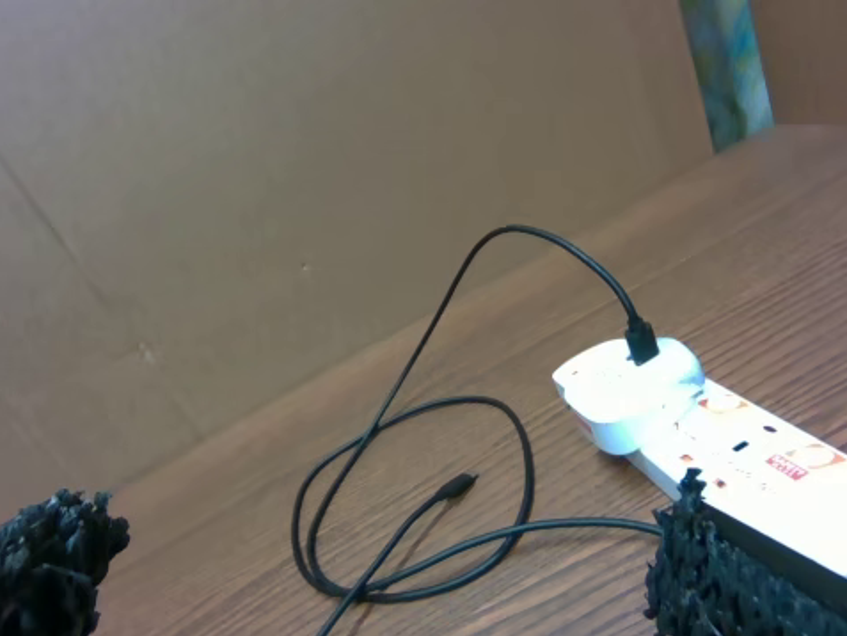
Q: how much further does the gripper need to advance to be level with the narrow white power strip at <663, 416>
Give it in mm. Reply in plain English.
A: Counting only the direction the gripper points, the narrow white power strip at <663, 416> is ahead of the jaw tips by 181 millimetres.
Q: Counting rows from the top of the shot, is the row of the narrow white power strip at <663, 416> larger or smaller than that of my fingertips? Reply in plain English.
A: The row number is smaller for the narrow white power strip at <663, 416>.
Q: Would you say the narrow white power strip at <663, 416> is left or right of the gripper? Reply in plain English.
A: Measured against the claw, the narrow white power strip at <663, 416> lies right.
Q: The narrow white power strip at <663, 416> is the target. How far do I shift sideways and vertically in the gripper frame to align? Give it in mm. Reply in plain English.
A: The sideways and vertical offset from the gripper's axis to the narrow white power strip at <663, 416> is 143 millimetres right and 100 millimetres down.
